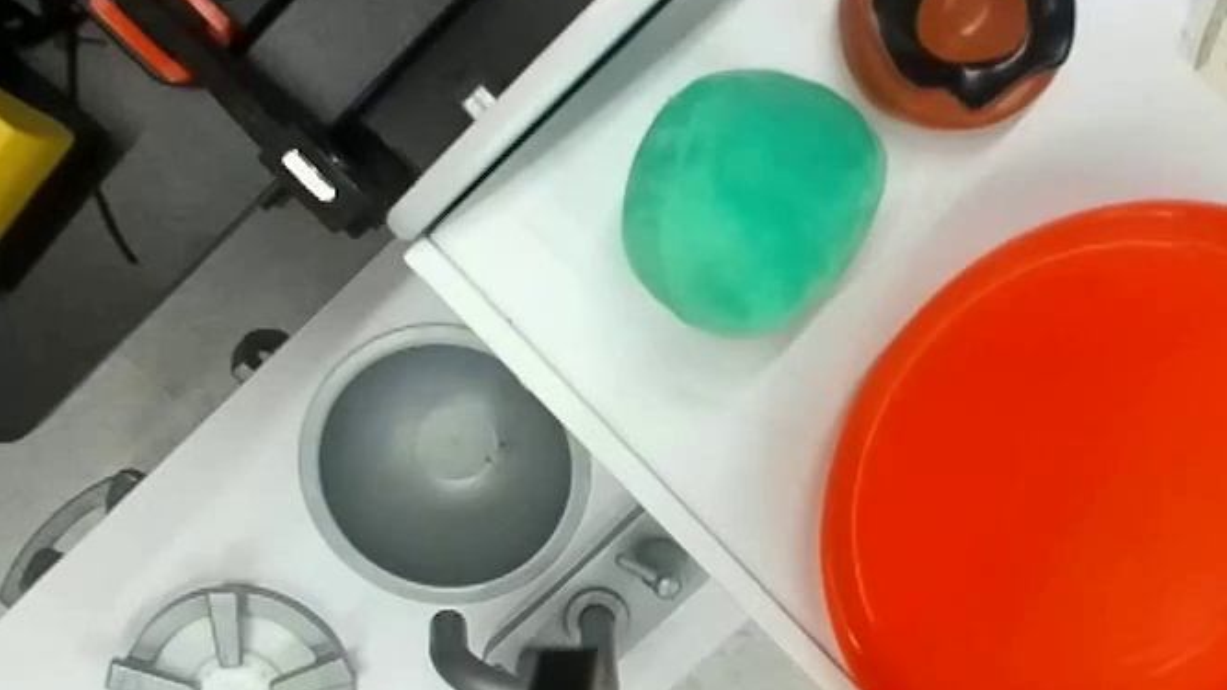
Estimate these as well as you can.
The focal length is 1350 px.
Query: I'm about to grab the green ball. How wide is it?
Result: 2.3 inches
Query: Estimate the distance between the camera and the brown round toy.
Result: 13.4 inches
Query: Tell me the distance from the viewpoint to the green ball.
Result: 12.5 inches
